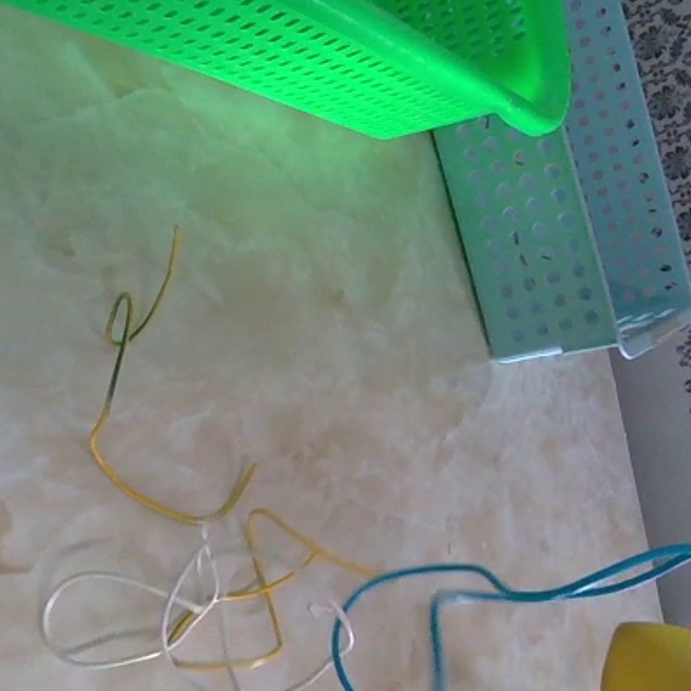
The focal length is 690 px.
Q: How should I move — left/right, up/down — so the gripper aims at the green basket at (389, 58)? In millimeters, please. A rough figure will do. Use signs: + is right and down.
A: (41, -76)
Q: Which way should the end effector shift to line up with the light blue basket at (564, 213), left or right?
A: right
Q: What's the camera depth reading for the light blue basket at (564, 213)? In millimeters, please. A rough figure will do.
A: 400
